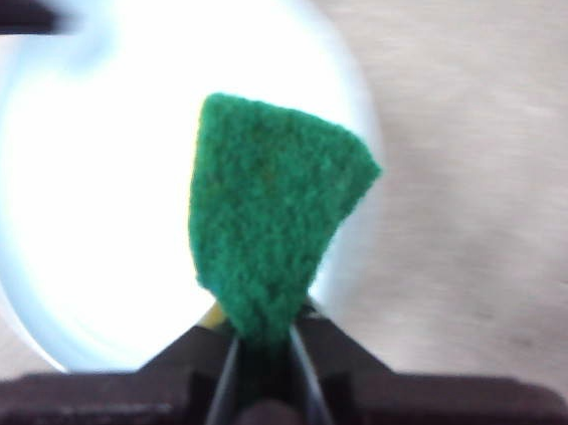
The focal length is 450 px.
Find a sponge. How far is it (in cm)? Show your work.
Location: (281, 173)
Endpoints: (207, 287), (305, 114)
Apparent size = √((305 − 207)² + (287 − 114)²) = 199 px
Actual size ≈ 4.6 cm
Depth = focal length × actual size ÷ apparent size = 450 × 4.6 ÷ 199 = 10.4 cm
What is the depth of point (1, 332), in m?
0.33
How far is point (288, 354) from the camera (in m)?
0.10
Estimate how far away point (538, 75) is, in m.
0.34
